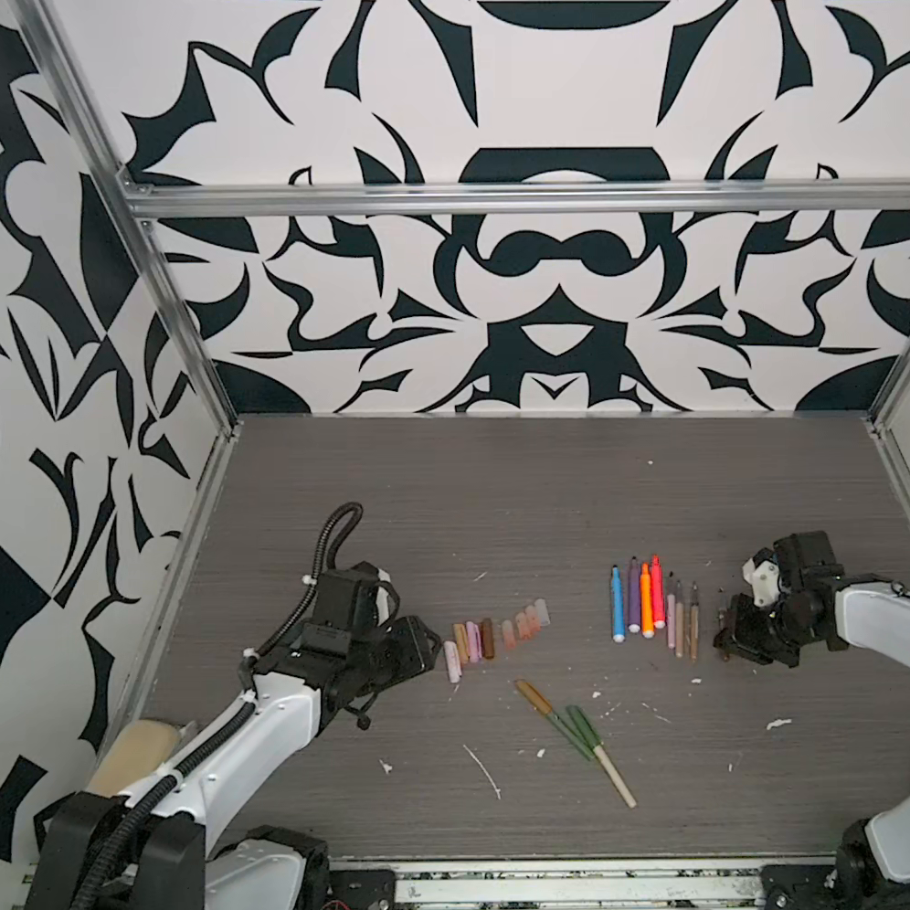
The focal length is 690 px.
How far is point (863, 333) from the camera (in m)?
1.14
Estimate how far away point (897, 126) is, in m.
0.91
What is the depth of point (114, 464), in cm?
95.6
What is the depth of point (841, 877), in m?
0.69
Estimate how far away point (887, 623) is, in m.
0.62
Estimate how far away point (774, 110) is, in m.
0.88
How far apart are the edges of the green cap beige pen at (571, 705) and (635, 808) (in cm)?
14.0
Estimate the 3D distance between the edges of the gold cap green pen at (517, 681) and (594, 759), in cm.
13.5
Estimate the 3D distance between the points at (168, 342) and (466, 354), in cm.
47.4
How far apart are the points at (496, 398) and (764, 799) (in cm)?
75.3
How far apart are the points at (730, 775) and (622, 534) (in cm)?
37.6
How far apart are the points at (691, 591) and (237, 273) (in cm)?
83.2
